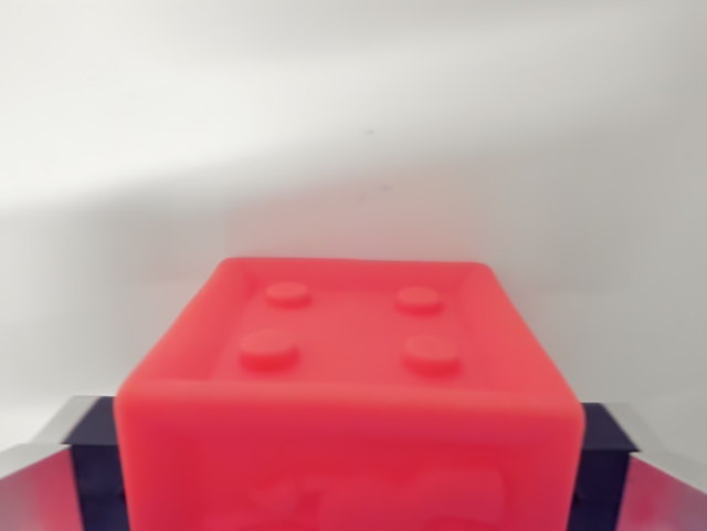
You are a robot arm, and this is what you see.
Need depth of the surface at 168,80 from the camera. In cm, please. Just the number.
10.4
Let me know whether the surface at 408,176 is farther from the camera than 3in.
Yes.
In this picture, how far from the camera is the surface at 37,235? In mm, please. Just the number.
113
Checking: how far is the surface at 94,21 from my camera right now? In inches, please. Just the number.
4.0
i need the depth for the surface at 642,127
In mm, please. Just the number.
107
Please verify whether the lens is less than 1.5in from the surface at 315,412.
No.
